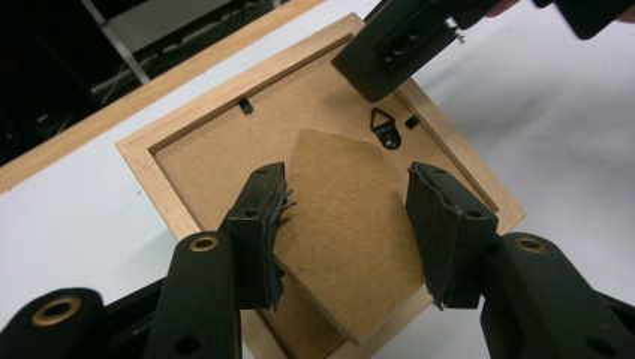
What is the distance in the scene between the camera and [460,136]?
0.137m

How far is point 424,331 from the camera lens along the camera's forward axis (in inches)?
5.43

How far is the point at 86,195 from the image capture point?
25.5 centimetres

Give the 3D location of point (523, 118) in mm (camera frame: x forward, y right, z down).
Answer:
(197, 126, -37)

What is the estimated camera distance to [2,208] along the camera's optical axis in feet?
0.890

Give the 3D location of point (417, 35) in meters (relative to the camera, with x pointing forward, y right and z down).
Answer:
(0.109, 0.034, -0.049)

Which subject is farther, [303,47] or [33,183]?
[33,183]

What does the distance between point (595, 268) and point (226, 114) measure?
167 millimetres

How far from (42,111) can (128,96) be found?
1703mm

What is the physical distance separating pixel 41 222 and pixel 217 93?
22.3 cm

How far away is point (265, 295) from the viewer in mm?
76

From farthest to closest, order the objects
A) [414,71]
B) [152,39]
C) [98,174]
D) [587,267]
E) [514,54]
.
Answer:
[152,39] → [98,174] → [514,54] → [587,267] → [414,71]

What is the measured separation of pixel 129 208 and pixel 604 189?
0.286 metres

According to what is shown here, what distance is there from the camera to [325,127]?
0.134 metres

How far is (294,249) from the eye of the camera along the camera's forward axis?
0.084 m

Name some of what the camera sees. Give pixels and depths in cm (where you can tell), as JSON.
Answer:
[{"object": "hinged fibreboard stand", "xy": [348, 225], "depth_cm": 9.2}, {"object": "triangular metal hanger", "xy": [387, 126]}]

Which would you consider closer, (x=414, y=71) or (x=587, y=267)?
(x=414, y=71)

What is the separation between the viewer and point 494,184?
13.1 cm
